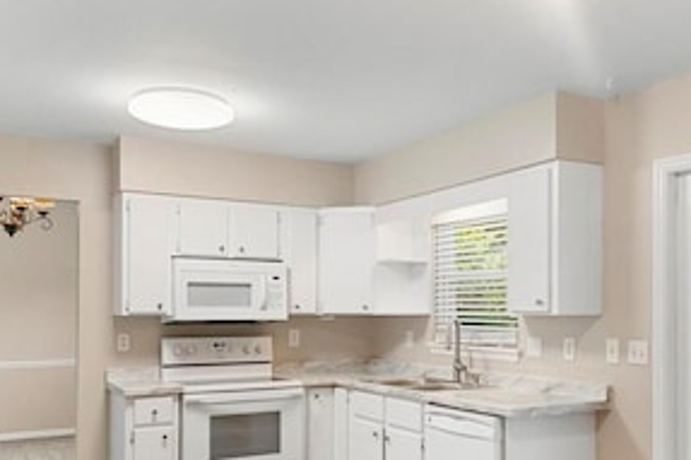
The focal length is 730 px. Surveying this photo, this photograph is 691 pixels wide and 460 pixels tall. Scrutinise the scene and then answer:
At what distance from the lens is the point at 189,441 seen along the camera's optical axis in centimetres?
444

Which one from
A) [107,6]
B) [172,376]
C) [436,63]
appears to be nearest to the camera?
[107,6]

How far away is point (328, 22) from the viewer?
9.78 feet

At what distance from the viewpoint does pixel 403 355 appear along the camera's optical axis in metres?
5.42

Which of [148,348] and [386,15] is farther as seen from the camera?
[148,348]

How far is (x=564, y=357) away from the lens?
386 centimetres

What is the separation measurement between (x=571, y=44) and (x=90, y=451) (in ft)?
12.5

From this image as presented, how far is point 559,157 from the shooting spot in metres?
3.66

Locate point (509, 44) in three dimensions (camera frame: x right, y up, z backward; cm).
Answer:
(69, 76, -314)

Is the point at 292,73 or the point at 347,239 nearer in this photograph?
the point at 292,73

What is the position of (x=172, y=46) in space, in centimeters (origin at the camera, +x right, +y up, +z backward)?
(-71, 75, -329)

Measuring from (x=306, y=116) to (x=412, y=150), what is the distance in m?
0.91

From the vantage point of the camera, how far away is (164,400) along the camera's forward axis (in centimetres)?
446

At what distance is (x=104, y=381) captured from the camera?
16.0ft

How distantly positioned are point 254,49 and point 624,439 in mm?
2522

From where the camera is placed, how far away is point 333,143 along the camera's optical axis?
4.99 metres

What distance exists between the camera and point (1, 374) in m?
7.71

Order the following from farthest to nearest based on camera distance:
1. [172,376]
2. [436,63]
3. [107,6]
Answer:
[172,376]
[436,63]
[107,6]

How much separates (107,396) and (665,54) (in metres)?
3.87

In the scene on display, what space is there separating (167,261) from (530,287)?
2.40m

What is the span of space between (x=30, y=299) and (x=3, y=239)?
660mm

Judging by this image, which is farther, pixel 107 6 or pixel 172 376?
pixel 172 376

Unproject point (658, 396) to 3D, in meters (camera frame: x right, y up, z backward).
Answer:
(1.48, -0.78, -3.29)
